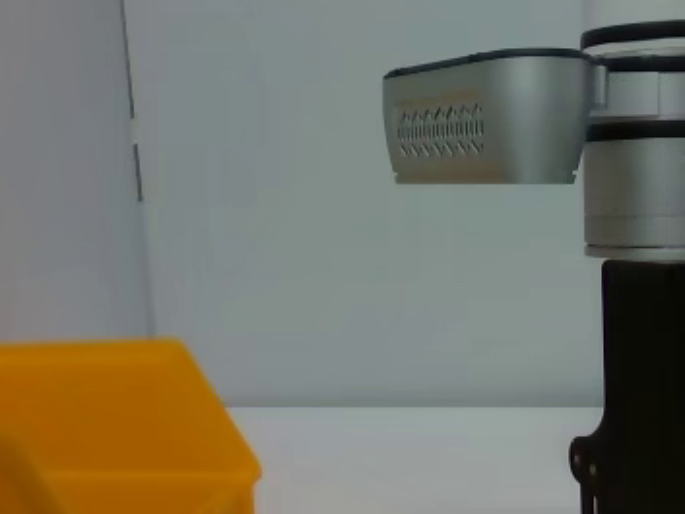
Of point (78, 64) and point (676, 224), is the latter farther from the camera? Reply YES or NO. Answer: NO
Of point (515, 464) and point (373, 55), is the latter farther from the camera? Reply YES or NO. Answer: YES
What is the depth value of point (247, 117)? Answer in mm. Answer: 858 mm
Find the distance between point (136, 128) and the camera. Answer in mm. Answer: 882 mm
What is the depth value of point (272, 210)? Answer in mm. Answer: 865 mm
